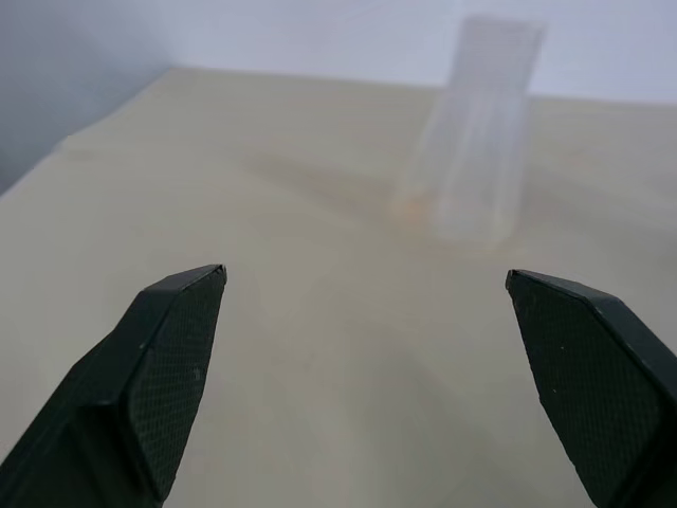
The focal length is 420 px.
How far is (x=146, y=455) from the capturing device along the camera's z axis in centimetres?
6.1

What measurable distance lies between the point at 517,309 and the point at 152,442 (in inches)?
3.19

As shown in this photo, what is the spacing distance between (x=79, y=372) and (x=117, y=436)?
0.011m

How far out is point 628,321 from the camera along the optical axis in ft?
0.224

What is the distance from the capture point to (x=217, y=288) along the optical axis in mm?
97

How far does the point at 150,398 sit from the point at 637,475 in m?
0.073

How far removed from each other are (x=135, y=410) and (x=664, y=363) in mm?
77

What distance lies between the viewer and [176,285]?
7.8 cm

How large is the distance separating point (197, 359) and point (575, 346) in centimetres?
7.1

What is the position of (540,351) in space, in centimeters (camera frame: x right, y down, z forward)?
(4.2, 2.0, 8.7)

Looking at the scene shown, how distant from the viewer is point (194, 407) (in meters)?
0.081

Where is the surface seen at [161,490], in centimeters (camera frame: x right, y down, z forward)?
(-2.8, 3.8, 6.6)

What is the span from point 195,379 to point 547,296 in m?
0.073

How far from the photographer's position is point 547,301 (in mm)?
85

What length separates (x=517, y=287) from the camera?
9.9cm

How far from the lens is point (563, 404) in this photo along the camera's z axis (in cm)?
7.7

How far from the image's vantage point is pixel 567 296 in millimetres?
77

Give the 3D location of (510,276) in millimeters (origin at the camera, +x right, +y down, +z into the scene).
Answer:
(43, 5, 105)
